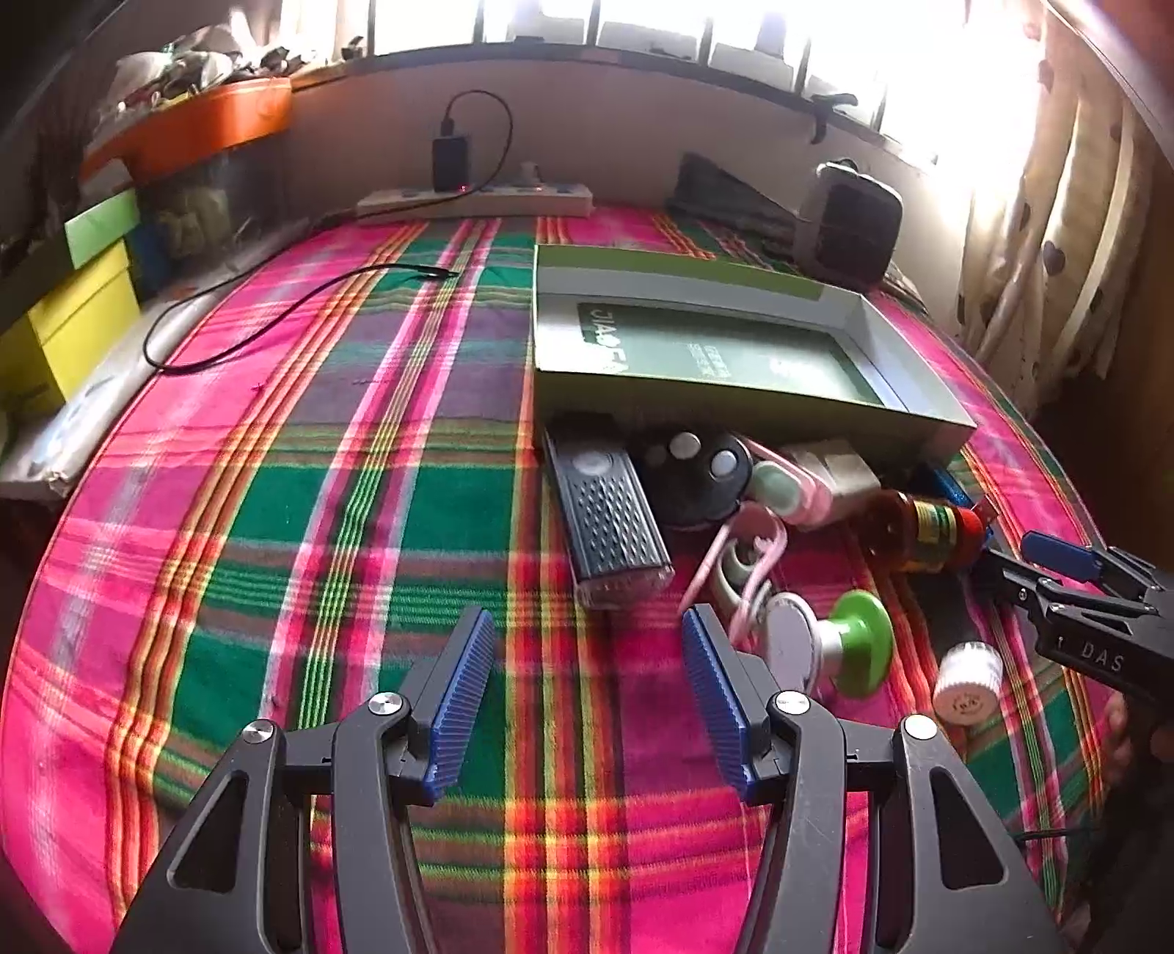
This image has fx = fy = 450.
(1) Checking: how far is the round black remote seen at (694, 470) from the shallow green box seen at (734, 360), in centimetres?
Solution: ~11.9 cm
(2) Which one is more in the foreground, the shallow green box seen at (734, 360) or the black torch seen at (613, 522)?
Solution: It looks like the black torch is nearer.
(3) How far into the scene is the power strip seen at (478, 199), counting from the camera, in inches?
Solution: Depth: 15.1 in.
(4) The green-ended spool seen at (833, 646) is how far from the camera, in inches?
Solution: Estimated at 4.1 in.
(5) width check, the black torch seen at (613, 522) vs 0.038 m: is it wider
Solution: No
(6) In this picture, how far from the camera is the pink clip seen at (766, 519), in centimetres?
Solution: About 14.3 cm from the camera.
